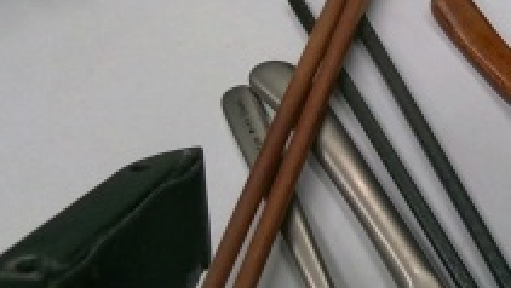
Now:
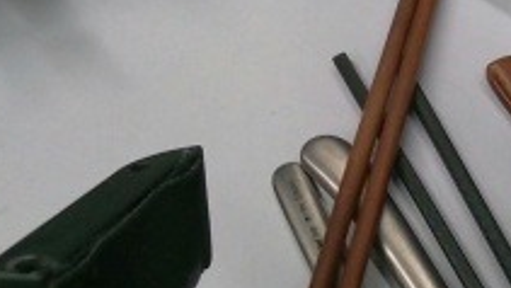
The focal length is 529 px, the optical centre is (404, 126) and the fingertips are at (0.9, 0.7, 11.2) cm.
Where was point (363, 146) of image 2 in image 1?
[308, 66]
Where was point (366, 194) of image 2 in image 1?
[307, 106]
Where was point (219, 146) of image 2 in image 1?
[174, 75]
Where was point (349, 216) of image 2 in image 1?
[290, 125]
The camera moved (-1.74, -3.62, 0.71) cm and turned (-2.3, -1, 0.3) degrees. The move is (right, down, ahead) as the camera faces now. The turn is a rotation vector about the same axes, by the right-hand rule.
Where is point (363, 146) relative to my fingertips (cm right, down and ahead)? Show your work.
Same point in image 1: (308, 66)
Lens distortion: small
With the camera's turn undone = (308, 66) rotated by (2.3, 1, -0.3) degrees = (317, 45)
Parallax in y = 45 - 146 = -101 px
Pixels from centre = 45 - 126 = -81 px
Depth = (focal length * move down - pixels from centre * move ahead) / parallax = (529 * (-3.62) - (-81) * 0.71) / (-101) = (-1914.98 - (-57.51)) / (-101) = -1857.47 / (-101) = 18.4 cm
Right of the camera = (x - centre x) * depth / focal length = (363 - 404) * 18.4 / 529 = -1.4 cm
Down from the camera = (y - centre y) * depth / focal length = (146 - 126) * 18.4 / 529 = 0.7 cm
Offset = (right, down, depth) - fingertips = (-1.4, 0.7, 18.4) - (0.9, 0.7, 11.2) = (-2.3, 0.0, 7.2) cm
Would closing now pinch that exact spot? no
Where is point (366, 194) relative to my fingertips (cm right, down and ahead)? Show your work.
Same point in image 1: (307, 106)
Lens distortion: small
With the camera's turn undone = (307, 106) rotated by (2.3, 1, -0.3) degrees = (316, 85)
Parallax in y = 85 - 194 = -109 px
Pixels from centre = 85 - 126 = -41 px
Depth = (focal length * move down - pixels from centre * move ahead) / parallax = (529 * (-3.62) - (-41) * 0.71) / (-109) = (-1914.98 - (-29.11)) / (-109) = -1885.87 / (-109) = 17.3 cm
Right of the camera = (x - centre x) * depth / focal length = (366 - 404) * 17.3 / 529 = -1.2 cm
Down from the camera = (y - centre y) * depth / focal length = (194 - 126) * 17.3 / 529 = 2.2 cm
Offset = (right, down, depth) - fingertips = (-1.2, 2.2, 17.3) - (0.9, 0.7, 11.2) = (-2.1, 1.5, 6.1) cm
Would closing now pinch that exact spot? no
